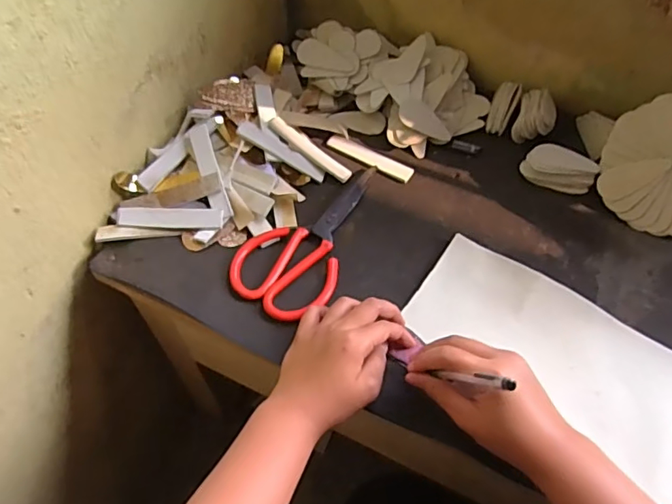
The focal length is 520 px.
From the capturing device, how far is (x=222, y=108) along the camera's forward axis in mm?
575

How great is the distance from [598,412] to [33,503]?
1.989ft

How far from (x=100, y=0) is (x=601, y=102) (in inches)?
21.64

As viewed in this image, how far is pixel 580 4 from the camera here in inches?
21.86

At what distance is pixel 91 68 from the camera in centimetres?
45.0

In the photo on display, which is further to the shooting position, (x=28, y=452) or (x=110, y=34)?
(x=28, y=452)

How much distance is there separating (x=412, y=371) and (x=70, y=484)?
1.625 feet

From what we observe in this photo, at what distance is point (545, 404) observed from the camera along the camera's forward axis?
39.2cm

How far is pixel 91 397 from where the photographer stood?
62.8 cm

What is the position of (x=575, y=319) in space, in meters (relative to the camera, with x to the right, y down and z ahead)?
(0.218, 0.062, 0.471)

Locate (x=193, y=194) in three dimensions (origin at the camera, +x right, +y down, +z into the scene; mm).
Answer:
(-146, -59, 532)

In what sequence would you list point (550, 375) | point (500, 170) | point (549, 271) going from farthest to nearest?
1. point (500, 170)
2. point (549, 271)
3. point (550, 375)

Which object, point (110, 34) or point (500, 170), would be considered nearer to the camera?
point (110, 34)

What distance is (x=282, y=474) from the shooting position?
37.6cm

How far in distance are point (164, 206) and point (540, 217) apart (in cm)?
39.9

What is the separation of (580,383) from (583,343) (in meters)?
0.036

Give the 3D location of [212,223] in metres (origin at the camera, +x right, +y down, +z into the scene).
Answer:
(-0.126, -0.029, 0.529)

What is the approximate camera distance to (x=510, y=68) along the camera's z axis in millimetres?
648

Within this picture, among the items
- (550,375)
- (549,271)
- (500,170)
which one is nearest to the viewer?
(550,375)

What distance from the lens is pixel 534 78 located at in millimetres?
642

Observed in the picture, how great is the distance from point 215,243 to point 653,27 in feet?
1.632

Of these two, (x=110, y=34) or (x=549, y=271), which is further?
(x=549, y=271)

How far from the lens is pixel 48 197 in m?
0.458
